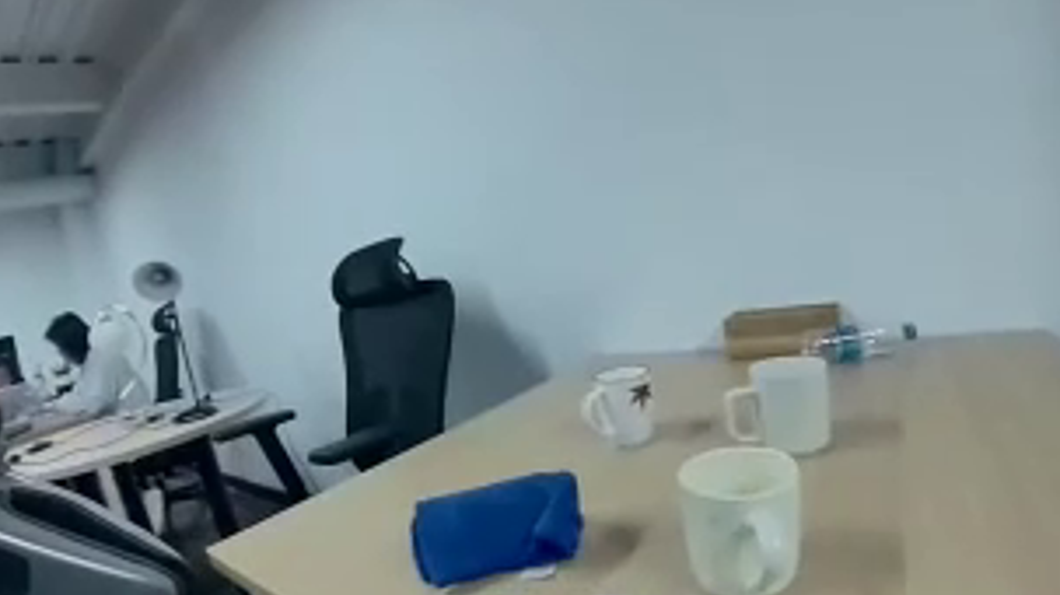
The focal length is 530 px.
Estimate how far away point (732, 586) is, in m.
0.347
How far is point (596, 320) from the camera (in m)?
1.332
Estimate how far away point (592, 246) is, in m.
1.284
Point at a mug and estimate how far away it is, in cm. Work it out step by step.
Location: (736, 516)
Edges: (683, 525), (799, 525)
Apparent size = 799 − 683 = 116 px
Actual size ≈ 8.0 cm
Depth = focal length × actual size ÷ apparent size = 530 × 8.0 ÷ 116 = 36.6 cm
